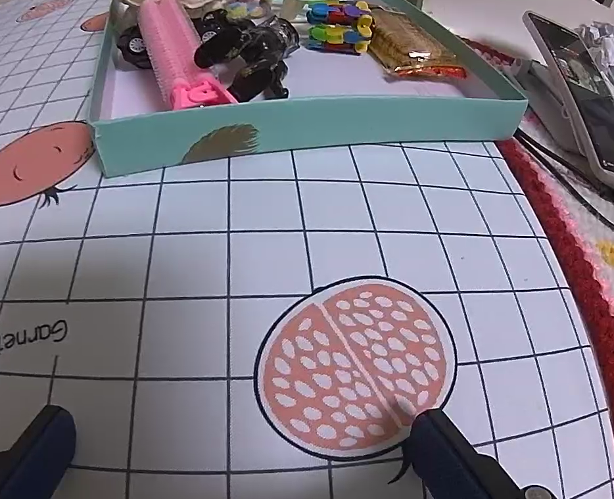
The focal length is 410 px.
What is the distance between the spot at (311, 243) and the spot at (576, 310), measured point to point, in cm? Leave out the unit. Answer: 12.6
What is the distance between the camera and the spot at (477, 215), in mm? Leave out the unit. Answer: 178
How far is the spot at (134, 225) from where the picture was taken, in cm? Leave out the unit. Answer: 14.8
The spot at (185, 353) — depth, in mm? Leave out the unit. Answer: 119
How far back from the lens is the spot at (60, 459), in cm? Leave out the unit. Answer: 8.1
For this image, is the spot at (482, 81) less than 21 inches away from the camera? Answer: yep
